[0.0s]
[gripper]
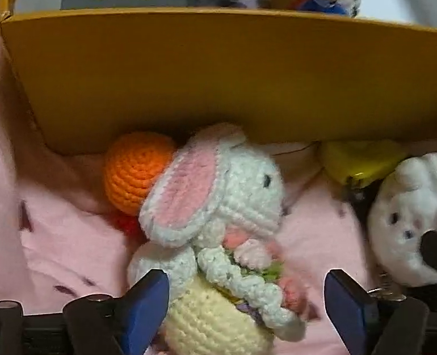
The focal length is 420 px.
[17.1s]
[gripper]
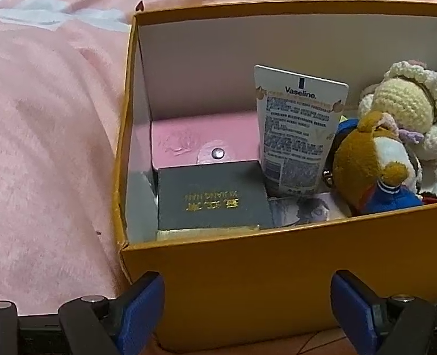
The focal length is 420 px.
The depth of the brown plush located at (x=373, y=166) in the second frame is 24.7 centimetres.
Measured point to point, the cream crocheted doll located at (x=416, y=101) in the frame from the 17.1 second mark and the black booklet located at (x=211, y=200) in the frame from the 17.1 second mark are 16.9 centimetres apart.
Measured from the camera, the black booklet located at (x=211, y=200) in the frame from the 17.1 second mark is 27.4 centimetres away.
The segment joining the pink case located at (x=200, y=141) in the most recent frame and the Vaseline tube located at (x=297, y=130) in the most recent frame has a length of 9.9 centimetres.
